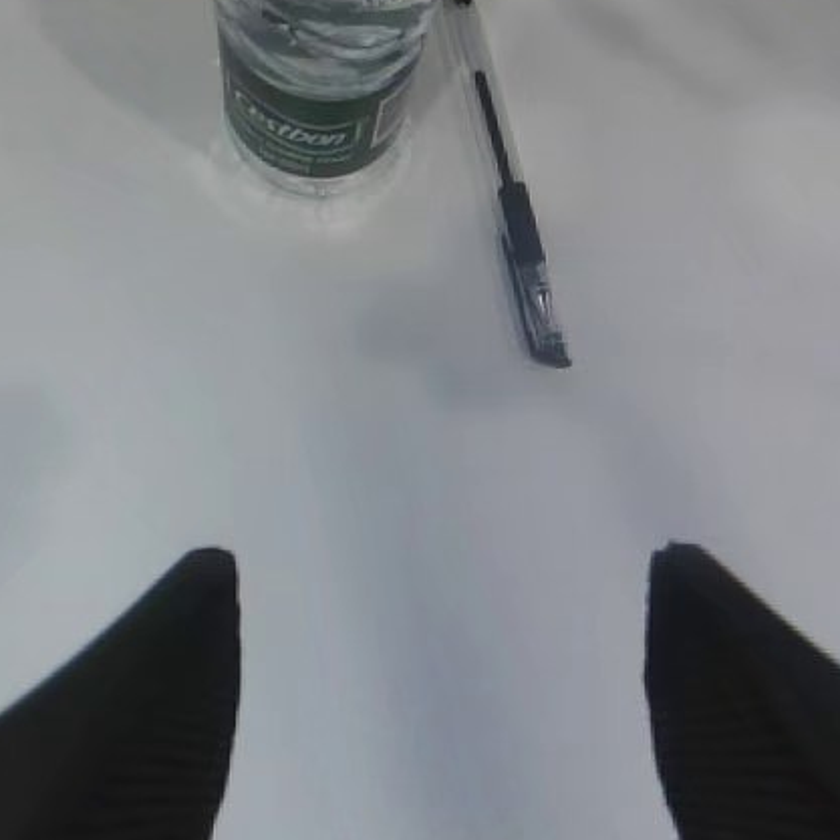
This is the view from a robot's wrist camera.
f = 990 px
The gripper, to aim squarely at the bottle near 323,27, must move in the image up.
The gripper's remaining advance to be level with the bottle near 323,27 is 157 millimetres.
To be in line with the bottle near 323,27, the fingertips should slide 29 millimetres to the left.
